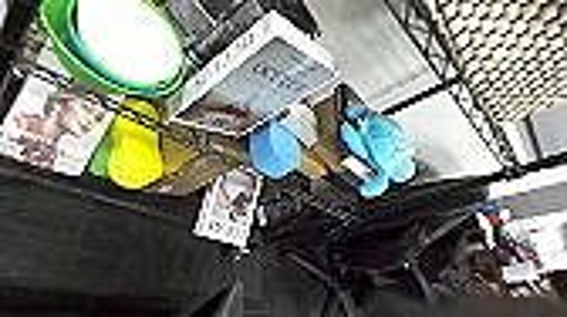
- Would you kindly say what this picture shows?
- It shows a tilted, slightly blurry view of a wire shelf with colourful household items on it above a dark floor.
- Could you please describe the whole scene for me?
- The view is tilted and shows a wire shelf holding a mix of colourful items, including nested bowls, a yellow object, a light blue plush and some books or magazines. Below the shelf is a dark floor, and some cluttered items can be seen off to the right.
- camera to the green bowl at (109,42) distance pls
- roughly 41.5 cm
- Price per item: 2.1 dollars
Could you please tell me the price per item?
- The price per item is 2.1 dollars.
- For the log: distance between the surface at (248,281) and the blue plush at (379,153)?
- roughly 91.3 cm
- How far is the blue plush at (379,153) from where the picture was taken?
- roughly 68.0 cm
